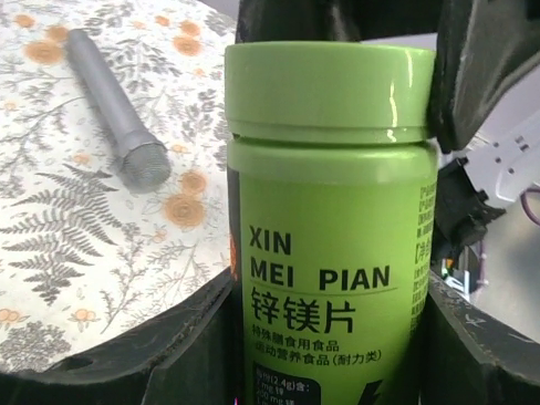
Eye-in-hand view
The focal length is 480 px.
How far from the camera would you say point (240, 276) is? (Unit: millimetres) 113 mm or so.
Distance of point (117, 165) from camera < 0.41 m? No.
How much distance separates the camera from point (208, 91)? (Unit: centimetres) Roughly 67.1 cm from the viewpoint.
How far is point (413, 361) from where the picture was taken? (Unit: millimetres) 112 mm, roughly.
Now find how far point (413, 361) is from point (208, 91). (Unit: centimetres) Around 60.2 cm, point to point.
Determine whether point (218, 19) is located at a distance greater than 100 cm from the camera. No.
